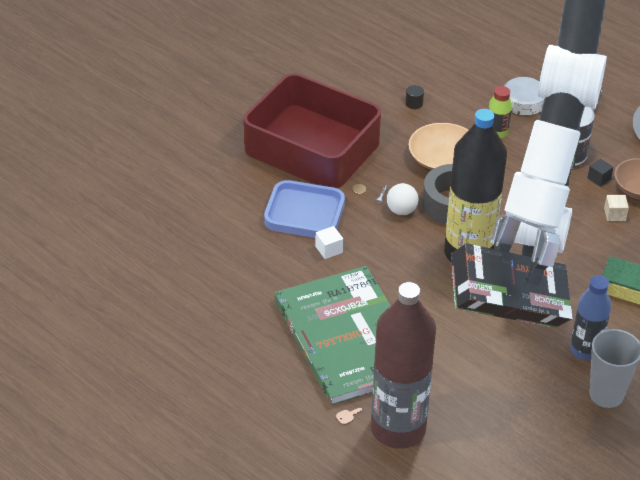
**Is the bin at (312, 130)'s width bigger than 0.11 m?
A. Yes
B. No**
A. Yes

**For a two-finger grasp, how wide is the tray at (303, 208)?
A. 0.09 m
B. 0.06 m
C. 0.13 m
D. 0.20 m**
C. 0.13 m

